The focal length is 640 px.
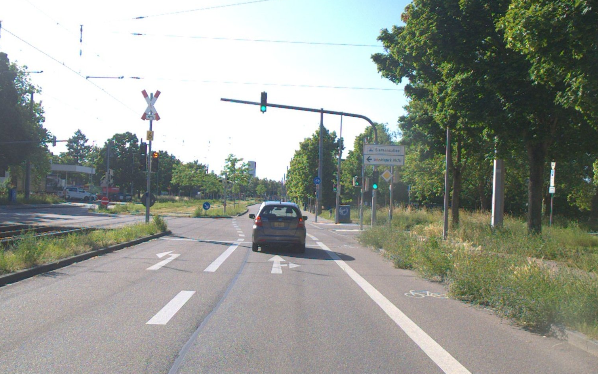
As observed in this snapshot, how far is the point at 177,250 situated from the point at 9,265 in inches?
291

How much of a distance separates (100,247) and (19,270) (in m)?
5.72

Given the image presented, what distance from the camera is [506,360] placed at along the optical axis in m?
6.43

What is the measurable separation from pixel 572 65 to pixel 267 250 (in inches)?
380

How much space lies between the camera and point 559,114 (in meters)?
19.1

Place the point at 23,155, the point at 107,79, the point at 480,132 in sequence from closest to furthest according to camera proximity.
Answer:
the point at 480,132, the point at 107,79, the point at 23,155

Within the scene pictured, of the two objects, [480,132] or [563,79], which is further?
[480,132]

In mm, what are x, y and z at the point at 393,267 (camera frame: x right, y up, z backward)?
(2390, -1943, -16144)

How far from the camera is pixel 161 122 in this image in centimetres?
2712

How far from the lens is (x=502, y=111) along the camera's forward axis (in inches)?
763

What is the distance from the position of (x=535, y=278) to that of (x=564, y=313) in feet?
6.50

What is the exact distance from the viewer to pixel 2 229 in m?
26.8

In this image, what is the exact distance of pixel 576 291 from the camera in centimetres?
780

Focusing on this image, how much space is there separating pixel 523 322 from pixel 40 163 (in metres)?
69.6

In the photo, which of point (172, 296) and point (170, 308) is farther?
point (172, 296)

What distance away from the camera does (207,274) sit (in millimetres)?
13370

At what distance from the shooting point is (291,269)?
1487 cm

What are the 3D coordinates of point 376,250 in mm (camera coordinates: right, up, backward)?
(2685, -2084, -22144)

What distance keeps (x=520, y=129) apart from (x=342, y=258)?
678 centimetres

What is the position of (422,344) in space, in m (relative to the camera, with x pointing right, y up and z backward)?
(1.35, -1.65, -6.99)

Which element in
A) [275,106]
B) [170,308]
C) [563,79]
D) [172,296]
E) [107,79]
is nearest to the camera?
[170,308]

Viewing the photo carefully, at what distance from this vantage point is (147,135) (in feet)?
89.2

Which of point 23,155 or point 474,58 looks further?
point 23,155
